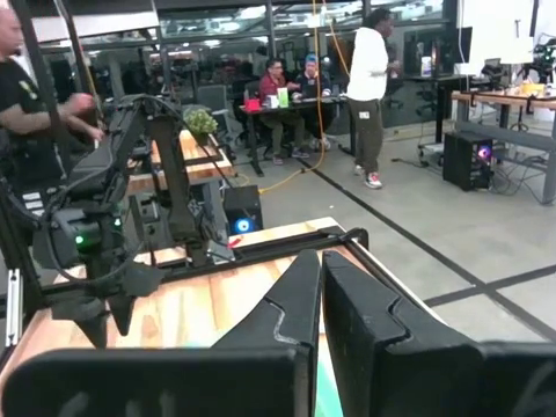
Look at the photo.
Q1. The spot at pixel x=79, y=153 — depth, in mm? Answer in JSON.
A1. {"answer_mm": 1958}

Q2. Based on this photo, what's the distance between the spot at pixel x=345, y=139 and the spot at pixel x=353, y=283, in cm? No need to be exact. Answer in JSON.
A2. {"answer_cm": 548}

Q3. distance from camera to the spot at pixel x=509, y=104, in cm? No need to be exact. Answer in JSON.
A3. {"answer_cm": 339}

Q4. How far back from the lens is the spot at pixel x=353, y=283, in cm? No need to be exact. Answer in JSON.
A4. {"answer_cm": 8}

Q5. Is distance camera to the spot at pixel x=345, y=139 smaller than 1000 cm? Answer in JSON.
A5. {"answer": true}

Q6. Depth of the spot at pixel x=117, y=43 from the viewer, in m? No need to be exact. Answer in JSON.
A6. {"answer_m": 4.26}

